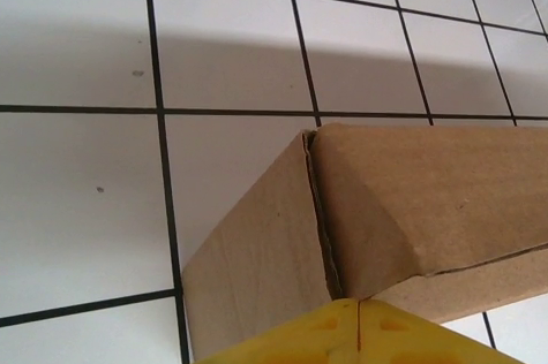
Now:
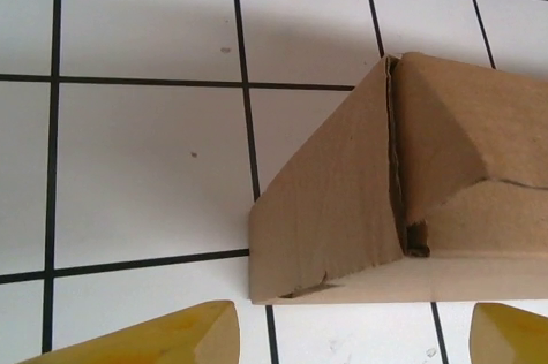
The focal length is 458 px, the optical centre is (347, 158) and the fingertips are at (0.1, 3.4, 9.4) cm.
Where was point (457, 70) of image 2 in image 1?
[375, 137]
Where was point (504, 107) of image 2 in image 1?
[427, 173]
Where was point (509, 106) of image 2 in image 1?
[431, 170]
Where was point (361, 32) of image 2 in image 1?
[287, 51]
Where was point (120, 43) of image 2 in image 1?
[15, 65]
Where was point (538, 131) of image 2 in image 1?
[463, 193]
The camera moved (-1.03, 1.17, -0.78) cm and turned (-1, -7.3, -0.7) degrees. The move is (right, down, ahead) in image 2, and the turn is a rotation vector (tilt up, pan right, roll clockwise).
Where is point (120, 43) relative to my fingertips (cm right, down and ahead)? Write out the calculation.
Match in image 1: (15, 65)
Lens distortion: small, but the point shifts too little to triangulate reliably
Estimated depth ~ 25.6 cm
Right of the camera = (x - centre x) * depth / focal length = (120 - 347) * 25.6 / 458 = -12.7 cm
Down from the camera = (y - centre y) * depth / focal length = (43 - 158) * 25.6 / 458 = -6.4 cm
Offset = (right, down, depth) - fingertips = (-12.7, -6.4, 25.6) - (0.1, 3.4, 9.4) = (-12.8, -9.8, 16.2) cm
Is that point where the fingertips would close? no
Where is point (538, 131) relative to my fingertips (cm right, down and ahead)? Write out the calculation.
Match in image 1: (463, 193)
Lens distortion: small
With the camera's turn undone = (463, 193) rotated by (1, 7.3, 0.7) degrees = (527, 188)
Disparity in y = 188 - 131 = 57 px
Pixels from centre = 188 - 158 = 30 px
Depth = (focal length * move down - pixels from centre * move ahead) / disparity = (458 * 1.17 - 30 * (-0.78)) / 57 = (535.86 - (-23.4)) / 57 = 559.26 / 57 = 9.8 cm
Right of the camera = (x - centre x) * depth / focal length = (538 - 347) * 9.8 / 458 = 4.1 cm
Down from the camera = (y - centre y) * depth / focal length = (131 - 158) * 9.8 / 458 = -0.6 cm
Offset = (right, down, depth) - fingertips = (4.1, -0.6, 9.8) - (0.1, 3.4, 9.4) = (4.0, -4.0, 0.4) cm
Is that point where the fingertips would close? no
